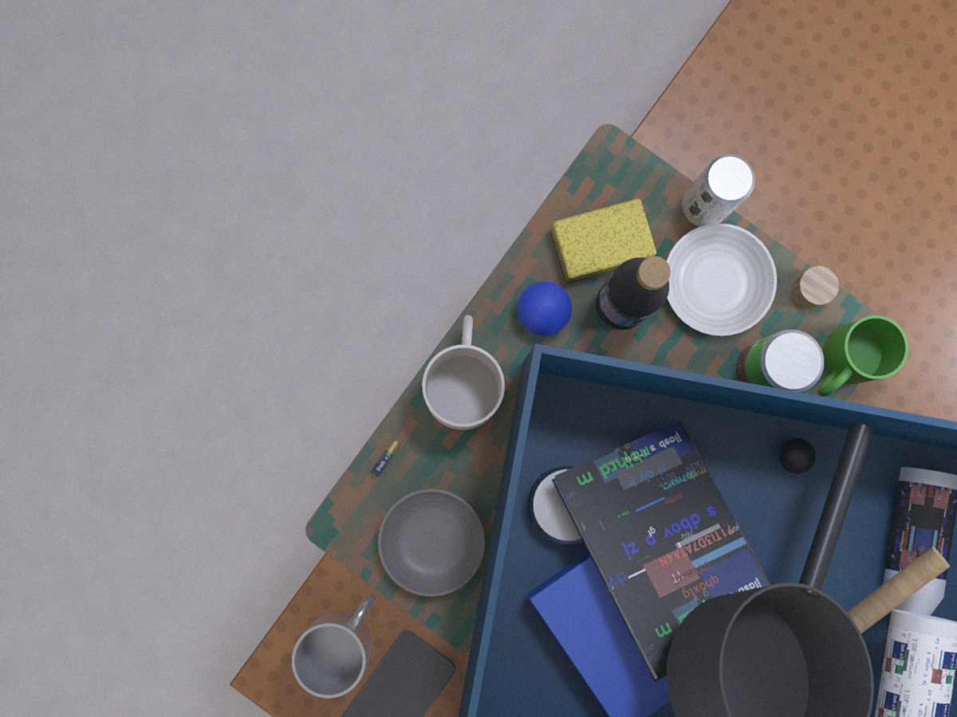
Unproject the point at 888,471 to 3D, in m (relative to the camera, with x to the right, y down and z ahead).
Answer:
(0.459, 0.126, 1.400)

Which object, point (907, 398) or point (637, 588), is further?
point (907, 398)

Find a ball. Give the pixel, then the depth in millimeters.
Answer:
(797,456), 1360 millimeters

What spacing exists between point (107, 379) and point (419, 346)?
1.881ft

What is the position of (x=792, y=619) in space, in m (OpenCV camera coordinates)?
(0.313, 0.261, 1.248)

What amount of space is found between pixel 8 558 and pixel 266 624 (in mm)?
480

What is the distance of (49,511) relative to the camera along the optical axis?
2257 mm

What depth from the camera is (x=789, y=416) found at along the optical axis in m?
1.368

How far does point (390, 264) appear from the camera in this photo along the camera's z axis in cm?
230.9

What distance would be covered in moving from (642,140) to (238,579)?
1219 millimetres

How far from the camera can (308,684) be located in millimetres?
1279

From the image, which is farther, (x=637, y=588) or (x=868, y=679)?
(x=637, y=588)

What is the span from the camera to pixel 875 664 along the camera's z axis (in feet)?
4.530

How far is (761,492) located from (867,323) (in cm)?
22.1

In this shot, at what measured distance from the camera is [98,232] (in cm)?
230.4

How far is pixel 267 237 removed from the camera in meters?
2.309

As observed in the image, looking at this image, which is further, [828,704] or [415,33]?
[415,33]

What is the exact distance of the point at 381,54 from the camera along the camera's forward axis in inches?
92.27
